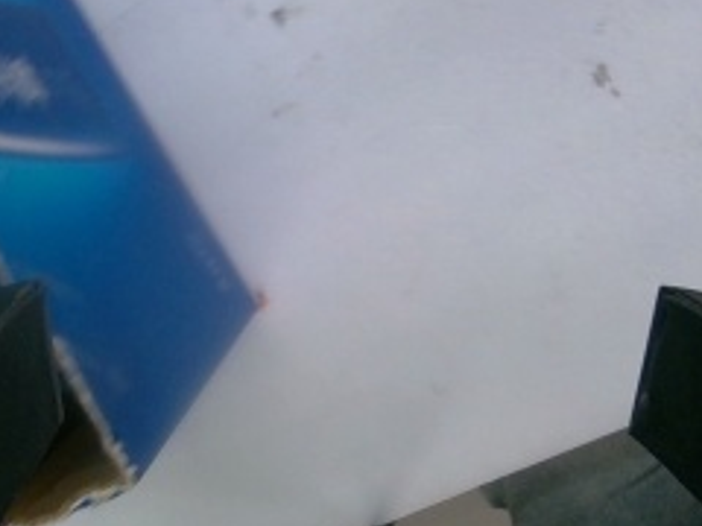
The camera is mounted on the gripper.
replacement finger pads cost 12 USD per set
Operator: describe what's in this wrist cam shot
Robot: A blue cardboard box with a torn open end lies on a scuffed white surface, with a dark gripper finger at each side of the frame.
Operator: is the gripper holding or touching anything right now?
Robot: Nothing is clamped between the two dark fingers, though the left one overlaps the open end of the blue box and may be touching it.
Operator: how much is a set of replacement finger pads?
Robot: A set of replacement finger pads costs 12 USD.
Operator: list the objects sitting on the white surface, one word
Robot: box
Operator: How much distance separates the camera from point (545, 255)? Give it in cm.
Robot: 31.2 centimetres or so.
